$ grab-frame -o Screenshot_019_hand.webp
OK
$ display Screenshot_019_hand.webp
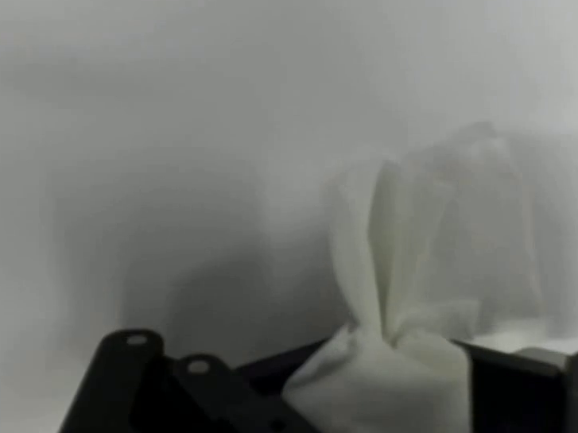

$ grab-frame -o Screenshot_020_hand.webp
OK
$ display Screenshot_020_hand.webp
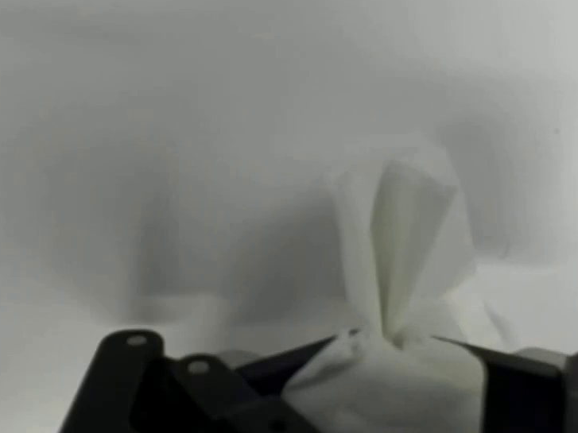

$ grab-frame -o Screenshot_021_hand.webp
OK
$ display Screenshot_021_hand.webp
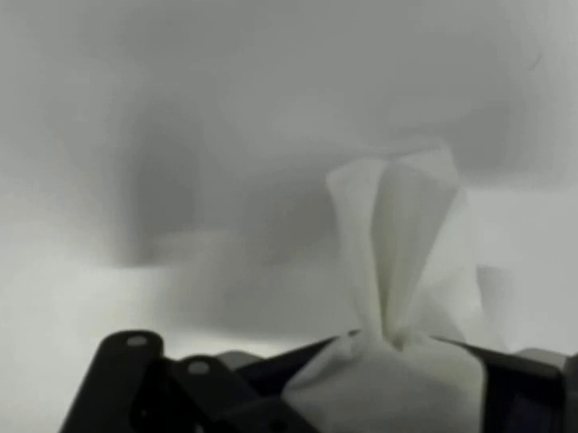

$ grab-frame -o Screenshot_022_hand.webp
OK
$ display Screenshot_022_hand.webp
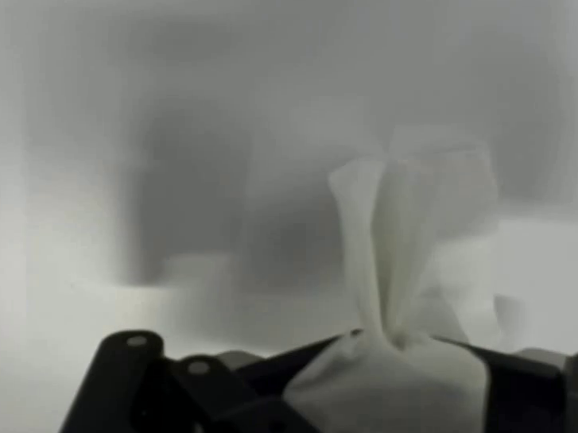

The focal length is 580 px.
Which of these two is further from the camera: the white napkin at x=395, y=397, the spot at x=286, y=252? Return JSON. {"estimate": "spot at x=286, y=252"}
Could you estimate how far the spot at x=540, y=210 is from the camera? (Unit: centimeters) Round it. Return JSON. {"estimate_cm": 17}
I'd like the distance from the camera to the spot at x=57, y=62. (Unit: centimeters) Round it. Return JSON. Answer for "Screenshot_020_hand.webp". {"estimate_cm": 15}
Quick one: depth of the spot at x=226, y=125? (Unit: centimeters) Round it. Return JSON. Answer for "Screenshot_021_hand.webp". {"estimate_cm": 15}
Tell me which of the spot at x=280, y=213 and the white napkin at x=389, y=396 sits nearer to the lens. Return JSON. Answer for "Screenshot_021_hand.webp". {"estimate": "white napkin at x=389, y=396"}
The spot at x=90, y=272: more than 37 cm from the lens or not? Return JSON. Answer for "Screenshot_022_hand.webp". {"estimate": false}
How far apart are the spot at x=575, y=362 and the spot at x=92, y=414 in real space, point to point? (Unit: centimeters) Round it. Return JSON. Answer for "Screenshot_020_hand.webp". {"estimate_cm": 9}
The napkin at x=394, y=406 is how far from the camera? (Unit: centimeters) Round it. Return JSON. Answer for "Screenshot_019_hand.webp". {"estimate_cm": 10}
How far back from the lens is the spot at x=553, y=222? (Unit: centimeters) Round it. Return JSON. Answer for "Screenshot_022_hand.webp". {"estimate_cm": 18}
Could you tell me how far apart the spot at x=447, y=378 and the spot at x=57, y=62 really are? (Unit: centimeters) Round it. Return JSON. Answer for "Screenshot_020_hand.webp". {"estimate_cm": 12}
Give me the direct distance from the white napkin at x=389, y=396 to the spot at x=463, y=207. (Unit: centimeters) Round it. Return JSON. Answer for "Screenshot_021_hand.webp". {"estimate_cm": 9}
